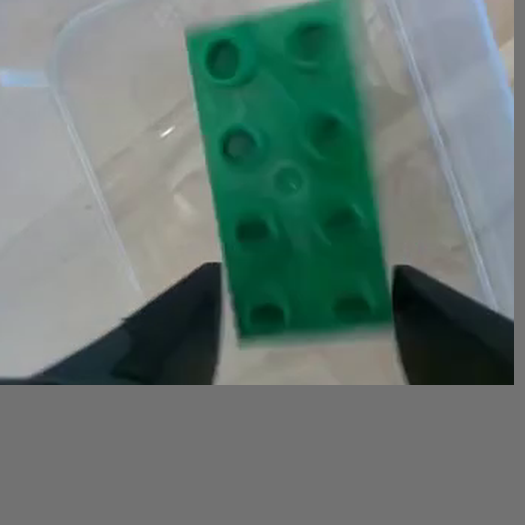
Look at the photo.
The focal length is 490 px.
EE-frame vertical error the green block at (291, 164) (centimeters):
3.0 up
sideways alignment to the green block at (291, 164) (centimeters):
0.5 to the left
